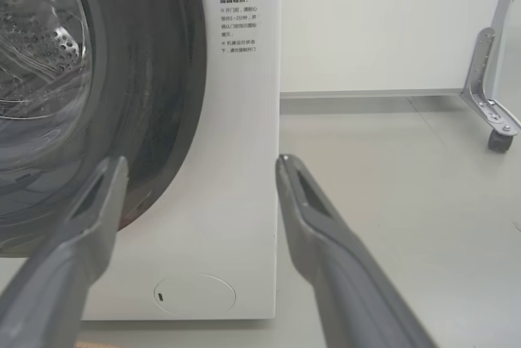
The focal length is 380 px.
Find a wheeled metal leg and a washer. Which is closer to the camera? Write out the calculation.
Wheeled metal leg: pixel (502, 125), depth ~ 80.7 cm
Washer: pixel (1, 11), depth ~ 34.9 cm
Comparison: 34.9 < 80.7
Closer to the camera: washer
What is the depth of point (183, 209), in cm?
39.1
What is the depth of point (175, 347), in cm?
50.9
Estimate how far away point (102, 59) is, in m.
0.298
